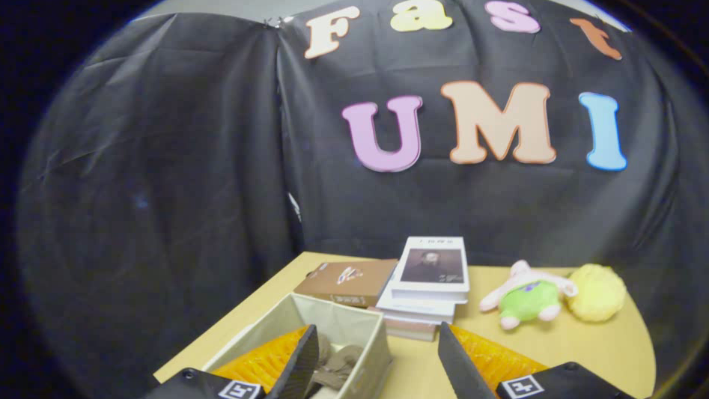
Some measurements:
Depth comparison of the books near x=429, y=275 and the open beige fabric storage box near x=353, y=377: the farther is the books.
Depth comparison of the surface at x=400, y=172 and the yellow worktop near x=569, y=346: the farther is the surface at x=400, y=172.
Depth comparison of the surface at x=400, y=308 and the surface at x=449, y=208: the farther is the surface at x=449, y=208.
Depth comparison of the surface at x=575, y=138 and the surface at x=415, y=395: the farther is the surface at x=575, y=138.
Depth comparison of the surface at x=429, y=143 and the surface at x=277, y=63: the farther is the surface at x=277, y=63.
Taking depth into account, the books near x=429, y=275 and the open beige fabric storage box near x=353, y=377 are 33.5 centimetres apart.
